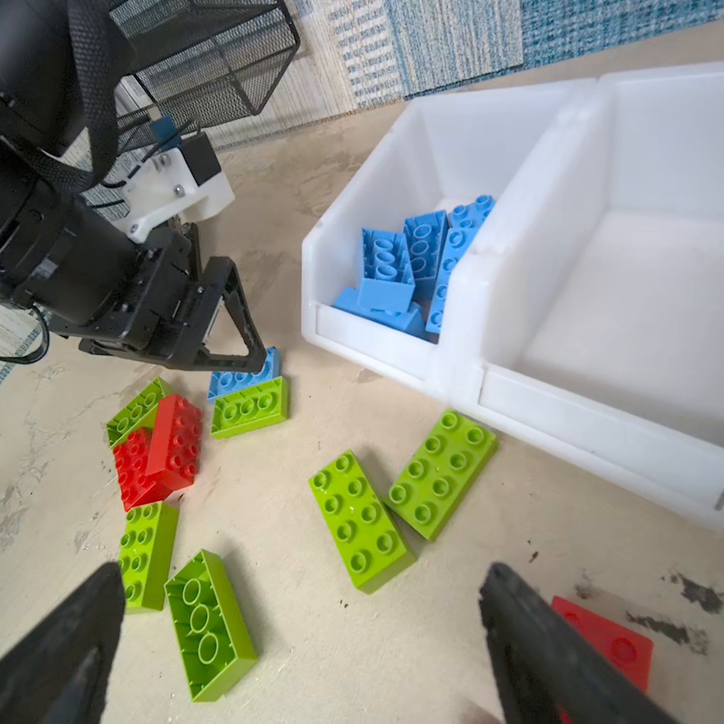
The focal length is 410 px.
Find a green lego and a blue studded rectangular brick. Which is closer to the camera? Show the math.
Green lego: pixel (368, 541), depth ≈ 21.0 cm
Blue studded rectangular brick: pixel (385, 262), depth ≈ 27.0 cm
Depths: 21.0 < 27.0
Answer: green lego
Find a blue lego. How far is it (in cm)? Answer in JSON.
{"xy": [228, 383], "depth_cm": 33.7}
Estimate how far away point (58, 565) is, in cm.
33.9
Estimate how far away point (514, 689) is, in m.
0.08
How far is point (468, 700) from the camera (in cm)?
17.5
